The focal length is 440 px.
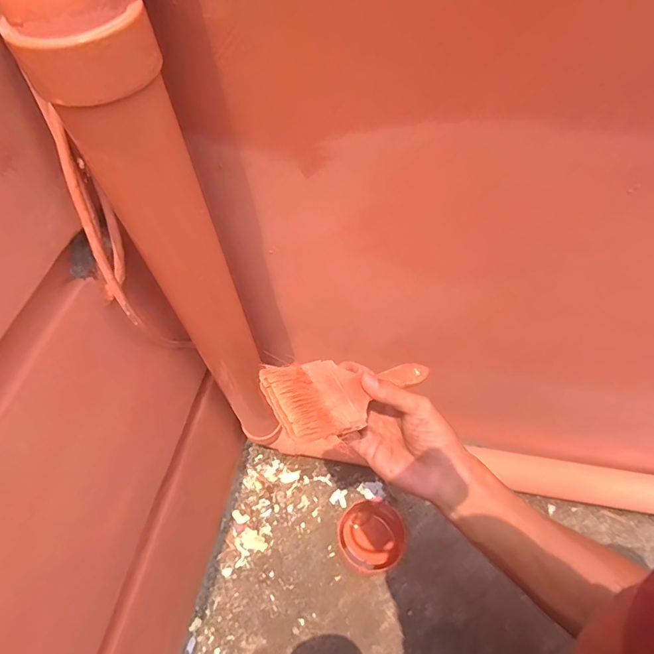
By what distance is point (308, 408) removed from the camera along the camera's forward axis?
12.71 inches

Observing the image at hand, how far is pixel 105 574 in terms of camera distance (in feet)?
1.410

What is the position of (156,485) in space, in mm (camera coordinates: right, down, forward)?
(-194, 180, 493)

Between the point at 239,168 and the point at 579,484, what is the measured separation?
70.6 cm

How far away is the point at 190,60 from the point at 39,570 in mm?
405

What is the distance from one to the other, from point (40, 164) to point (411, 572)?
2.285 feet

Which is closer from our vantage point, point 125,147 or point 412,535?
point 125,147

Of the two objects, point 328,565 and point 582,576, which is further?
point 328,565

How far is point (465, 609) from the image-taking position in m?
0.649

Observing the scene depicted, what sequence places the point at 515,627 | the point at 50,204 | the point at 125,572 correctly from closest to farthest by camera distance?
the point at 50,204 < the point at 125,572 < the point at 515,627

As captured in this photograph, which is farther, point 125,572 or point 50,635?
point 125,572

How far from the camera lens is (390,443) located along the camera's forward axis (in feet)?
1.320

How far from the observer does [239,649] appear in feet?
2.028

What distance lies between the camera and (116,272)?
0.334 meters

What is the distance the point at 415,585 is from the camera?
0.662m

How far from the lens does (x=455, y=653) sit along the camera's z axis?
0.624m

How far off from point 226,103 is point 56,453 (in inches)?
11.62

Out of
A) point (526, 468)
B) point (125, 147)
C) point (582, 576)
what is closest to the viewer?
point (125, 147)

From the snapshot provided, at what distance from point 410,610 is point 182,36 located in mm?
738

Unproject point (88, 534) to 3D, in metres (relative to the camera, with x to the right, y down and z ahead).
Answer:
(-0.222, 0.193, 0.405)

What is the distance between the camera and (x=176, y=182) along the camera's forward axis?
28.9 centimetres

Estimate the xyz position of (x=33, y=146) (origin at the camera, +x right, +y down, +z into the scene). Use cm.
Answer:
(-18.1, -11.1, 26.8)

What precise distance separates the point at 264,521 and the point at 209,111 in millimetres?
617
